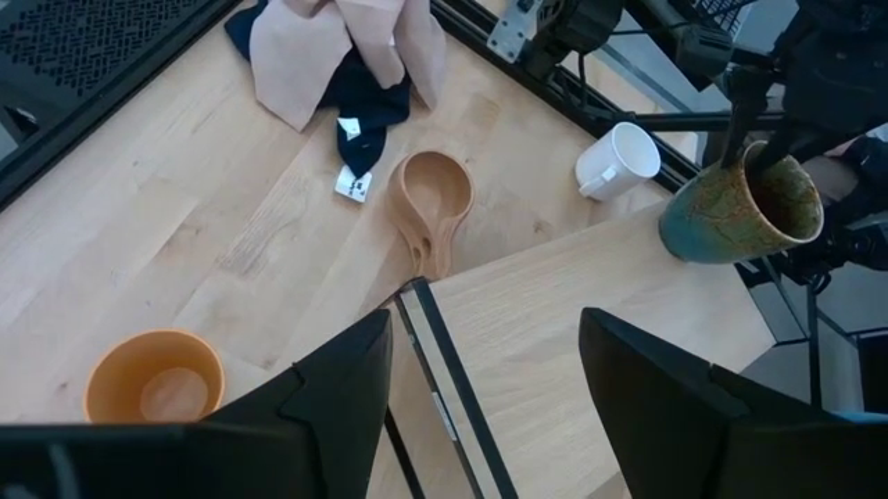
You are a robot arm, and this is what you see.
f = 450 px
Output the position of the white mug relative to the camera: x, y, z in metres, axes x right, y down, z forward.
(0.226, -0.127, 0.590)
What are the camera-frame x, y, z coordinates of the orange cup, in metres? The axes are x right, y down, z forward.
(-0.241, 0.105, 0.367)
